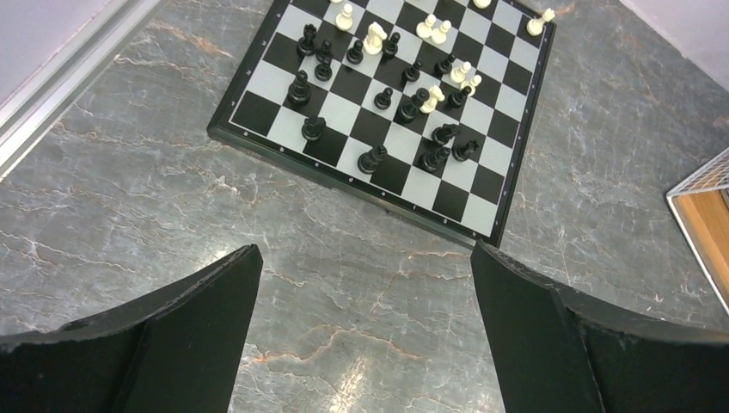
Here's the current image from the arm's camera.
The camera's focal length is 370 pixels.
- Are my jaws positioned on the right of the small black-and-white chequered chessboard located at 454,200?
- nope
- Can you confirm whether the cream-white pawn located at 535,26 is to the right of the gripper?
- yep
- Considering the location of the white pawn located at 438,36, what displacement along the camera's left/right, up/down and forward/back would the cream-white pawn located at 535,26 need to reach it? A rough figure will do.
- left by 11 cm, then down by 3 cm, then back by 4 cm
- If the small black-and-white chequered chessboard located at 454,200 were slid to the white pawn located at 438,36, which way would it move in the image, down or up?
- up
